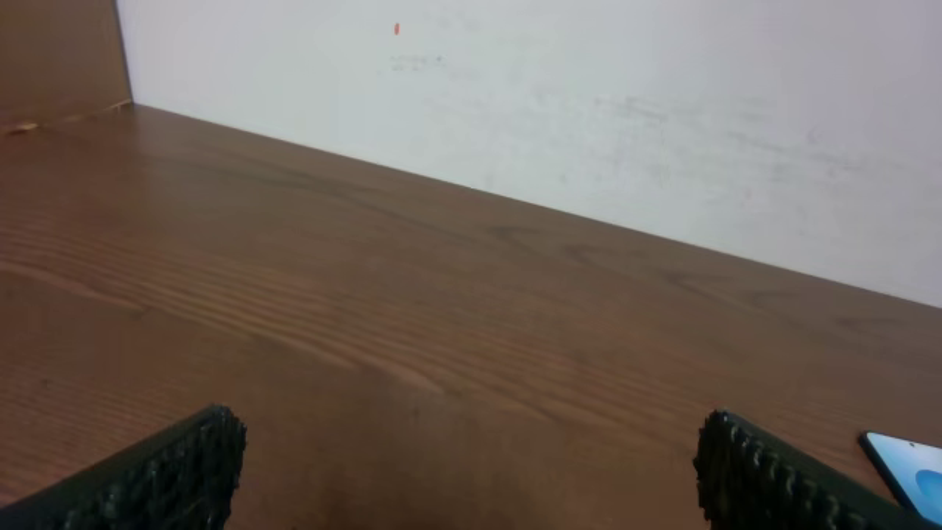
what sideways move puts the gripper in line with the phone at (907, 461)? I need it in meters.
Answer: Right 0.310 meters
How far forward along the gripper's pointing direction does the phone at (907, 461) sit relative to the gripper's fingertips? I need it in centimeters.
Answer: About 17.3 centimeters
